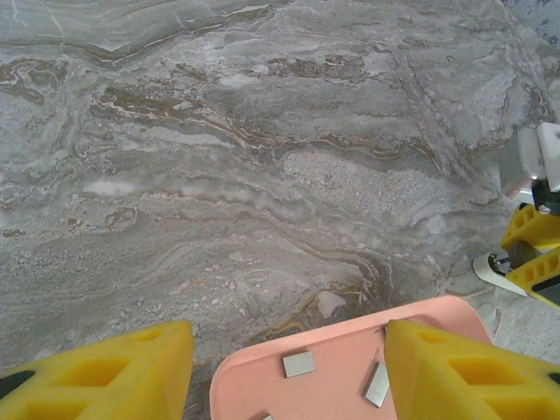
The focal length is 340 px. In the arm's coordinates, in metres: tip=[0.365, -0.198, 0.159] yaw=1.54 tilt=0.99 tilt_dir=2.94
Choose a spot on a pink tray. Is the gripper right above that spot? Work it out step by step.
Pink tray: at (251, 388)
Going straight down, the gripper lands at: (232, 376)
Error right in the picture ≈ 0.011 m
Error up in the picture ≈ -0.007 m
Picture right, in the arm's axes = (cos(yaw), sin(yaw)) = (cos(1.54), sin(1.54)) = (0.031, 1.000)
Picture up, in the arm's axes = (-sin(yaw), cos(yaw)) = (-1.000, 0.031)
Move = error right × picture right + error up × picture up = 0.011 × (0.031, 1.000) + (-0.007) × (-1.000, 0.031) = (0.007, 0.011) m
Target = tip + move = (0.365, -0.198) + (0.007, 0.011) = (0.372, -0.187) m
Distance to move = √(0.007² + 0.011²) = 0.013 m
Lined up (within 0.02 m)? 0.013 < 0.02, so yes
